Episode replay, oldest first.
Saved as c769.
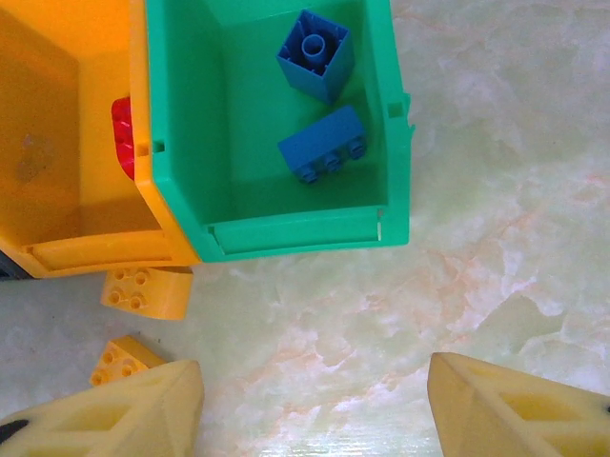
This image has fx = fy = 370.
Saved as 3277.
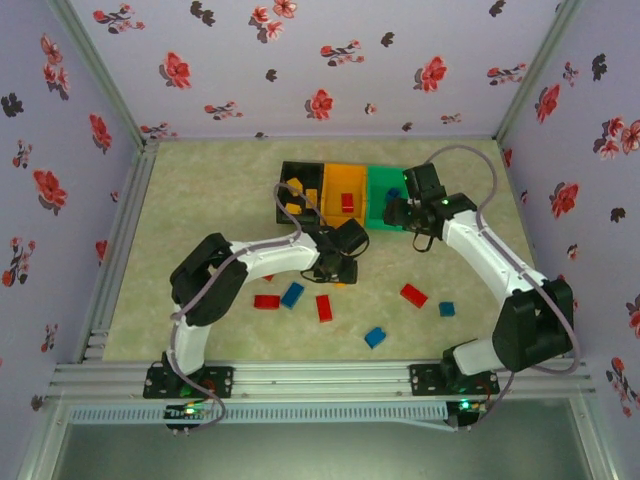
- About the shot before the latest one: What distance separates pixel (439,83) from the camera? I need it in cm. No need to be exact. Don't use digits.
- twenty-three centimetres
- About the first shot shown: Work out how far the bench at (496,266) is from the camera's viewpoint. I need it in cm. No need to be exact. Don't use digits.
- twenty-two centimetres
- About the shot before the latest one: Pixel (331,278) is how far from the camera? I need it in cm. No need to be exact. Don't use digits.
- twenty-four centimetres
